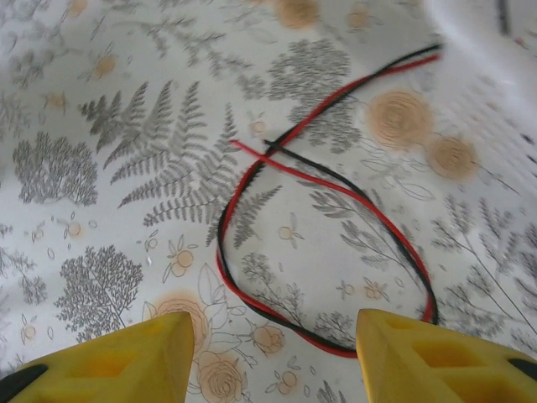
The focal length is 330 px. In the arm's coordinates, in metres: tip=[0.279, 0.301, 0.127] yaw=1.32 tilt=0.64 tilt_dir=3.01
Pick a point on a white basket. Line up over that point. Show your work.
White basket: at (485, 92)
Spot straight below the gripper: (289, 293)
Gap right in the image ≈ 0.130 m
Gap up in the image ≈ 0.122 m
Image right, in the arm's axes = (cos(yaw), sin(yaw)) = (cos(1.32), sin(1.32)) = (0.248, 0.969)
Image up, in the arm's axes = (-sin(yaw), cos(yaw)) = (-0.969, 0.248)
Move = gap right × image right + gap up × image up = 0.130 × (0.248, 0.969) + 0.122 × (-0.969, 0.248) = (-0.086, 0.156) m
Target = tip + move = (0.279, 0.301) + (-0.086, 0.156) = (0.193, 0.457) m
Distance to move = √((-0.086)² + 0.156²) = 0.178 m
Already lined up (within 0.02 m)? 0.178 ≥ 0.02, so no
